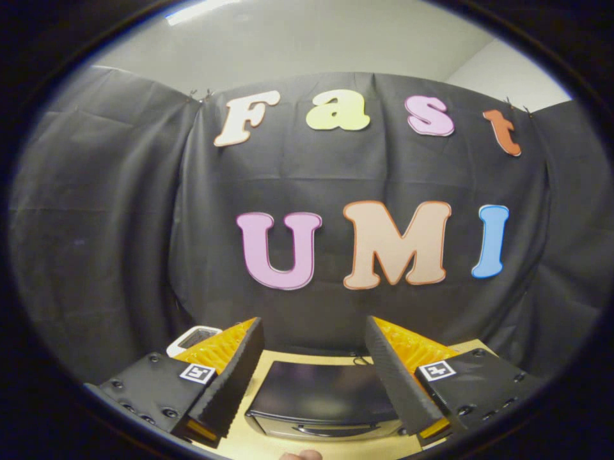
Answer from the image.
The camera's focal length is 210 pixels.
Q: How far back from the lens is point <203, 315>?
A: Roughly 75.4 cm.
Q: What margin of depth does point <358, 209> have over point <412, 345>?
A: Depth difference is 54.3 cm.
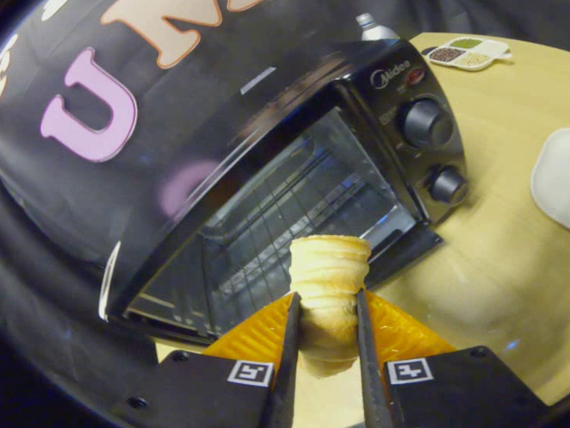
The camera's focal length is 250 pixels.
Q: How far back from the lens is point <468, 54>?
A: Roughly 28.9 cm.
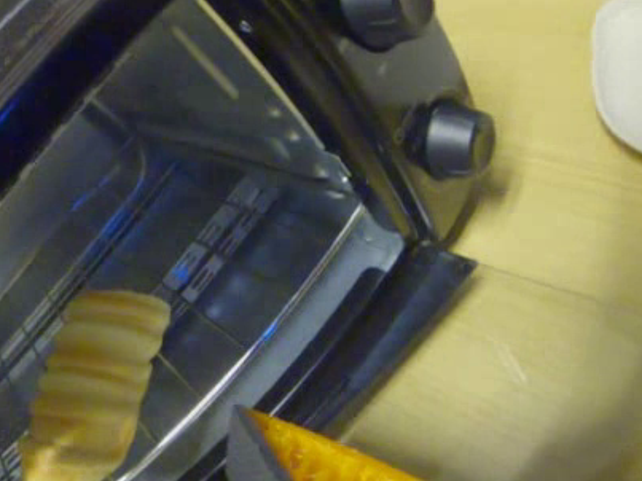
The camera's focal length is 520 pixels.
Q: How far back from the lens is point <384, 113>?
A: Roughly 18.7 cm.
